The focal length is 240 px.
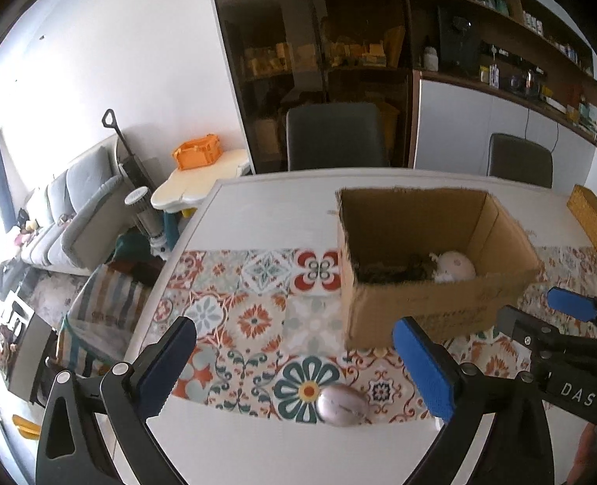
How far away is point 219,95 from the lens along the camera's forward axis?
4.173 ft

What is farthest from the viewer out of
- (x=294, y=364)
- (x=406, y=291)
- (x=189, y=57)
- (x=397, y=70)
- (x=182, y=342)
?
(x=189, y=57)

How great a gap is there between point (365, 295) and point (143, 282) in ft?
1.614

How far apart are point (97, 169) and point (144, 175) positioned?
513 mm

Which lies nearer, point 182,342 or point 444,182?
point 182,342

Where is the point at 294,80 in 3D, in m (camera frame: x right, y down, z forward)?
(-0.017, -0.768, 0.950)

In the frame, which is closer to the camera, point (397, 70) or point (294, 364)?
point (294, 364)

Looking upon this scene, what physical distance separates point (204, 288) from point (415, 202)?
36.5 cm

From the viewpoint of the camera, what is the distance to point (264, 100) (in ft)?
3.399

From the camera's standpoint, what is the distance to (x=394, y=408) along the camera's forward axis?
0.223 m

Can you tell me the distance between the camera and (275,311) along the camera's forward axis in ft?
1.148

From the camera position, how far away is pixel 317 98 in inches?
39.92

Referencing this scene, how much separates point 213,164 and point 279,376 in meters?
1.390

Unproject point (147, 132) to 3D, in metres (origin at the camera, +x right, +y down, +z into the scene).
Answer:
(-1.164, -0.864, 1.451)

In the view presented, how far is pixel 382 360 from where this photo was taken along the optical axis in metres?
0.273

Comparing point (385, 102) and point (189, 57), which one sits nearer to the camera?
point (385, 102)

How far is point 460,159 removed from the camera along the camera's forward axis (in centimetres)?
92.3

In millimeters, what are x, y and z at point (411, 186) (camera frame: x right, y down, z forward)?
(280, -141, 539)

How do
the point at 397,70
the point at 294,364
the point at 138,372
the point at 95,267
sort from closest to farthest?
the point at 138,372 < the point at 294,364 < the point at 397,70 < the point at 95,267

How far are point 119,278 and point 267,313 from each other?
0.341 metres

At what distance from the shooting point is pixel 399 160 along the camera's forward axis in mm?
1190

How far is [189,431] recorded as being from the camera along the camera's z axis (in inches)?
8.68

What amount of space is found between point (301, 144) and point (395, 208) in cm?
66.8
